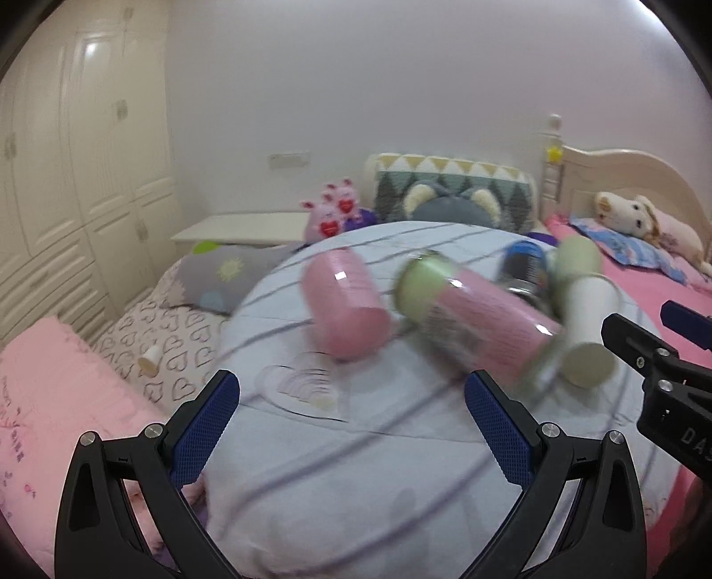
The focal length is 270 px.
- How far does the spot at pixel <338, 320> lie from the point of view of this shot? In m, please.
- 0.186 meters
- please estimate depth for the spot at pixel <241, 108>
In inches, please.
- 46.3 inches
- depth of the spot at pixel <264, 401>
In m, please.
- 0.176 meters
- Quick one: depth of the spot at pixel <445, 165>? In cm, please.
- 100.2 centimeters
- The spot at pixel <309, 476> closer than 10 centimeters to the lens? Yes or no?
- no
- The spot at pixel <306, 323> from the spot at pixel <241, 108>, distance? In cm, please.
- 150.0 centimeters
